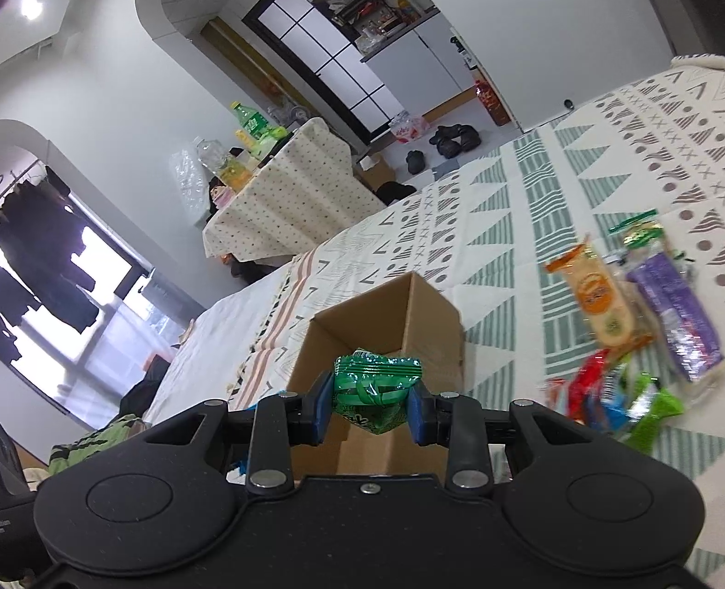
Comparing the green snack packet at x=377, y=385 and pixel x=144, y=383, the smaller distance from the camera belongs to the green snack packet at x=377, y=385.
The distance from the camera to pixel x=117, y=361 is 2.22 m.
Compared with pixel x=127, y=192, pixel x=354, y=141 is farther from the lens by 1.88 m.
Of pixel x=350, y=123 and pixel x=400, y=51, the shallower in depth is pixel x=400, y=51.
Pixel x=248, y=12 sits 2.36 m from the camera.
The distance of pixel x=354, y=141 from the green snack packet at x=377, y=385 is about 3.59 m.
